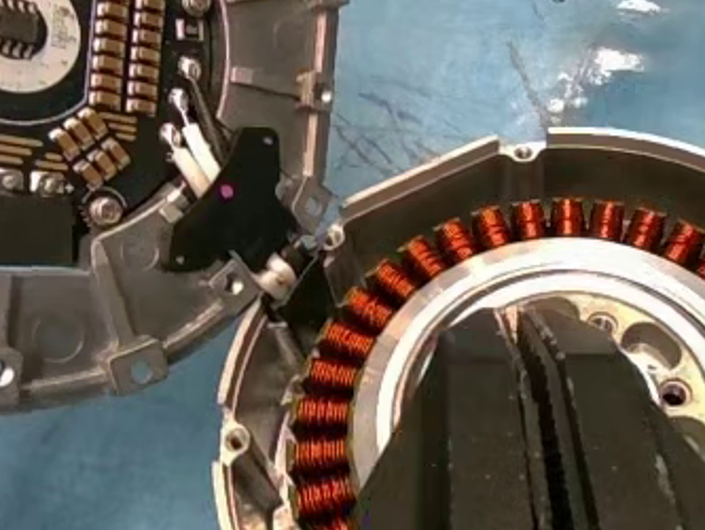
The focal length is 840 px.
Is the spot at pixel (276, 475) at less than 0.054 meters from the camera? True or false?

false

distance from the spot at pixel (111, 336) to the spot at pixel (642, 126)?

The distance from the spot at pixel (111, 336) to the spot at pixel (642, 126) is 0.124 meters.

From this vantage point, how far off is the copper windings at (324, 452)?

The copper windings at (324, 452) sits 0.115 meters from the camera.

